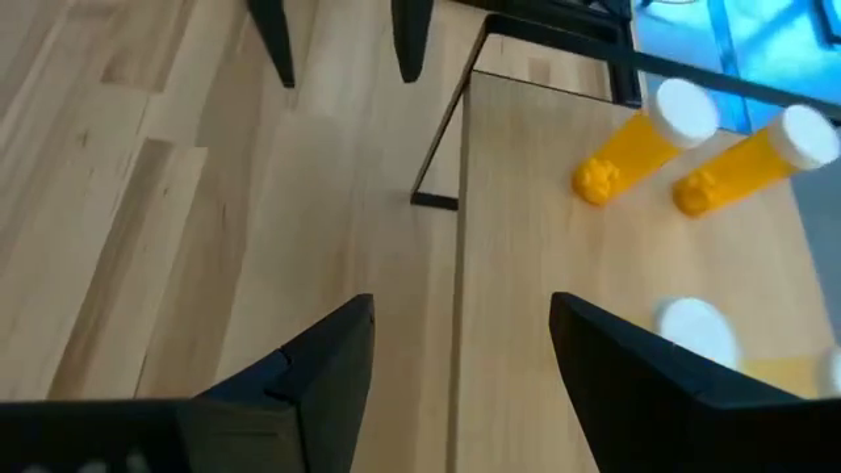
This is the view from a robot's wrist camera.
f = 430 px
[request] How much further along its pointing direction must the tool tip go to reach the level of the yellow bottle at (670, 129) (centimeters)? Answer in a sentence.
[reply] The gripper's remaining advance to be level with the yellow bottle at (670, 129) is 6.1 centimeters.
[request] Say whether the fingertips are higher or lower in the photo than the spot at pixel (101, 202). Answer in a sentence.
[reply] The fingertips are lower in the photo.
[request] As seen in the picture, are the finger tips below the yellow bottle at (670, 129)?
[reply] Yes.
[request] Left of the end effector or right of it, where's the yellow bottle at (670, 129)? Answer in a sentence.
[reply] In the photo, the yellow bottle at (670, 129) is found to the right of the gripper.
